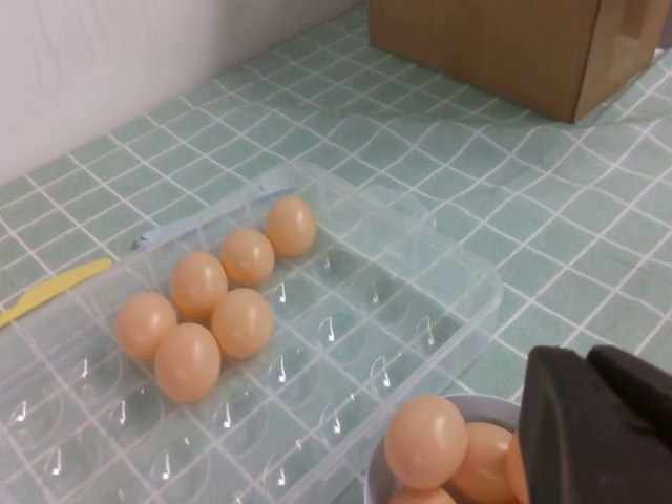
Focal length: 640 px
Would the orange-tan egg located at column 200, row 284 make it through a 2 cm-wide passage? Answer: nope
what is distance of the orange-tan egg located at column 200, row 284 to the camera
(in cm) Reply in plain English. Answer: Looking through the camera, the orange-tan egg located at column 200, row 284 is about 45 cm away.
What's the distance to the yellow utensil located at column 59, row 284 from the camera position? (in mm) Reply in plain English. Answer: The yellow utensil located at column 59, row 284 lies at roughly 519 mm from the camera.
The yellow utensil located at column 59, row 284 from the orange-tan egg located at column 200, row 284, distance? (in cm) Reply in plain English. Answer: The 3D distance between the yellow utensil located at column 59, row 284 and the orange-tan egg located at column 200, row 284 comes to 14 cm.
